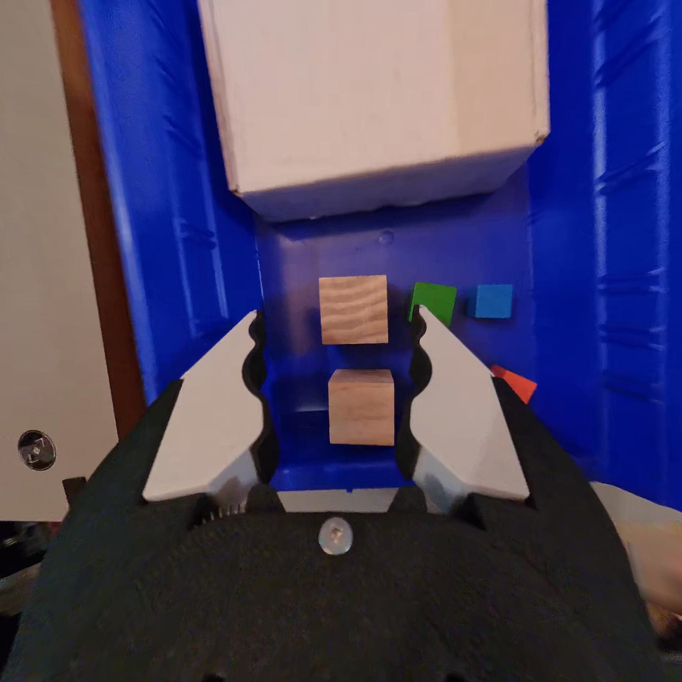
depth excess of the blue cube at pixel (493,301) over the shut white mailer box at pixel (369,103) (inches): 1.4
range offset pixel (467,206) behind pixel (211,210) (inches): 1.3
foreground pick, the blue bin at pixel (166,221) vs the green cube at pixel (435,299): blue bin
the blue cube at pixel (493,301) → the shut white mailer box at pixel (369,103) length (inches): 4.9
